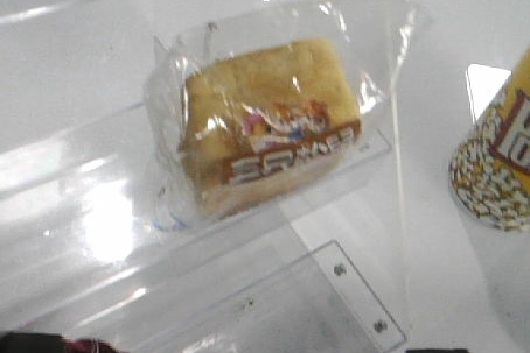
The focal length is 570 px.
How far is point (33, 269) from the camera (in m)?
0.36
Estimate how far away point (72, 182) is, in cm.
39.8
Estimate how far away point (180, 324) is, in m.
0.37
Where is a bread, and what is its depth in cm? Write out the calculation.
Position in the image: (272, 114)
Edges: (181, 154), (350, 89)
Span in pixels = √((350 − 181)² + (154 − 89)²) = 181 px
True span ≈ 7.6 cm
Depth = focal length × true span ÷ span in pixels = 570 × 7.6 ÷ 181 = 23.9 cm
